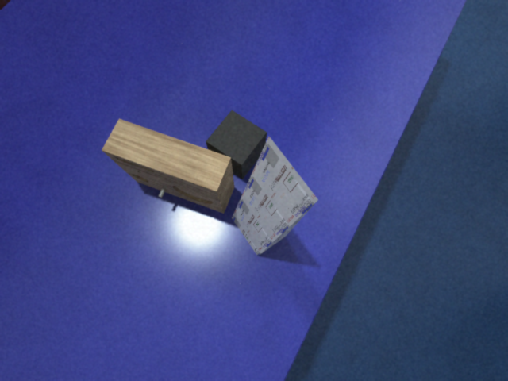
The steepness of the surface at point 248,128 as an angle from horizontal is 0 degrees.
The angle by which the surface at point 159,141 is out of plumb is 90 degrees.
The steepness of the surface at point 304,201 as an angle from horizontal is 77 degrees.
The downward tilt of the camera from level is 73 degrees.
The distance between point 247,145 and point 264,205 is 4 inches.
